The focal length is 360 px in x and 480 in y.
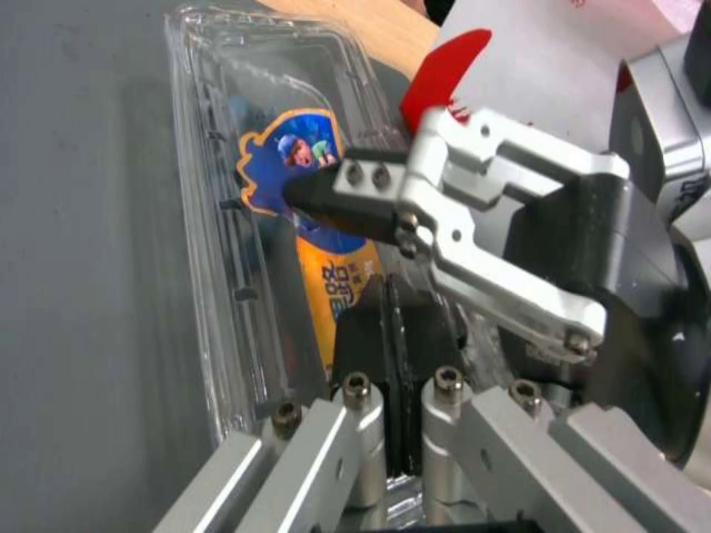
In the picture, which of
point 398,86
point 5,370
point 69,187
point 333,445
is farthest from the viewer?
point 398,86

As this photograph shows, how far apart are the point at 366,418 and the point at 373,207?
0.05m

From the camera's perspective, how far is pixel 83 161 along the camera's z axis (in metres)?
0.15

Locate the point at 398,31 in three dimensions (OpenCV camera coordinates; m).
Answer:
(0.049, -0.233, 0.455)

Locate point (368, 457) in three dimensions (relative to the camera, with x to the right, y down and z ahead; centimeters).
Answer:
(0.2, 3.6, 9.6)

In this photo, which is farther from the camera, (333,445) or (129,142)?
(129,142)

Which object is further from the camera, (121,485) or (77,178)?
(77,178)

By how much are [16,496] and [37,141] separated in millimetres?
106

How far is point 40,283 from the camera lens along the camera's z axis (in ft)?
0.40

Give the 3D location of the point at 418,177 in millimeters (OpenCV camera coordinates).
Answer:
(17, -21, 103)

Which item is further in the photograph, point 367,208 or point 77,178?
point 77,178

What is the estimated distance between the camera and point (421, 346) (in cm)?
11.2

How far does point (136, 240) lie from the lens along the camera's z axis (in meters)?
0.14

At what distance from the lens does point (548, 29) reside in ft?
0.76

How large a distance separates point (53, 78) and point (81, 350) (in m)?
0.11

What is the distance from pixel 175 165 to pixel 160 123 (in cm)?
2.3

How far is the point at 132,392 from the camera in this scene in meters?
0.12

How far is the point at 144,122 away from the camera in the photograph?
0.578ft

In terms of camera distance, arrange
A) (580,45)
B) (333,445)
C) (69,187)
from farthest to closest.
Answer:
(580,45), (69,187), (333,445)

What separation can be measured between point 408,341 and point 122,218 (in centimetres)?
12.2

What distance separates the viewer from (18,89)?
151 millimetres

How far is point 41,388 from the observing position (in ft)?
0.35

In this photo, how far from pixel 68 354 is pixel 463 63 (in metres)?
0.29
